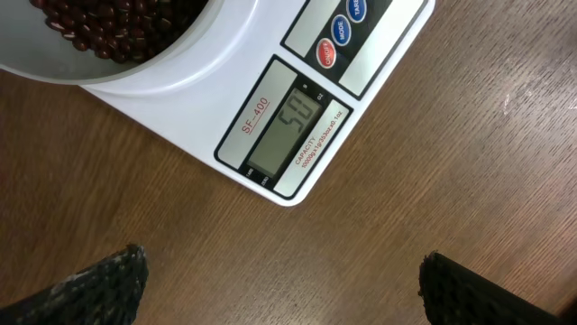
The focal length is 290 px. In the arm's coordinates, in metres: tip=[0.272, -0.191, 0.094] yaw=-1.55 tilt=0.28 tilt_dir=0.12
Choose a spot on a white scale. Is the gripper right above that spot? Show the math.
White scale: at (257, 98)
Where the gripper would land: (291, 192)
Offset right in the picture ≈ -0.020 m
Offset up in the picture ≈ 0.056 m
Picture right, in the arm's axes = (cos(yaw), sin(yaw)) = (cos(-1.55), sin(-1.55)) = (0.021, -1.000)
Picture up, in the arm's axes = (-sin(yaw), cos(yaw)) = (1.000, 0.021)
Move = offset right · picture right + offset up · picture up = -0.020 · (0.021, -1.000) + 0.056 · (1.000, 0.021) = (0.056, 0.021) m
Goal = tip + move = (0.272, -0.191) + (0.056, 0.021) = (0.328, -0.170) m
Length of the move = √(0.056² + 0.021²) = 0.060 m
Lined up (within 0.02 m)? 0.060 ≥ 0.02, so no
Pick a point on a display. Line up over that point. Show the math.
Display: at (291, 125)
Where the gripper would land: (291, 192)
Offset right in the picture ≈ -0.001 m
Offset up in the picture ≈ 0.041 m
Picture right, in the arm's axes = (cos(yaw), sin(yaw)) = (cos(-1.55), sin(-1.55)) = (0.021, -1.000)
Picture up, in the arm's axes = (-sin(yaw), cos(yaw)) = (1.000, 0.021)
Move = offset right · picture right + offset up · picture up = -0.001 · (0.021, -1.000) + 0.041 · (1.000, 0.021) = (0.041, 0.002) m
Goal = tip + move = (0.272, -0.191) + (0.041, 0.002) = (0.313, -0.189) m
Length of the move = √(0.041² + 0.002²) = 0.041 m
Lined up before the move (within 0.02 m)? 0.041 ≥ 0.02, so no
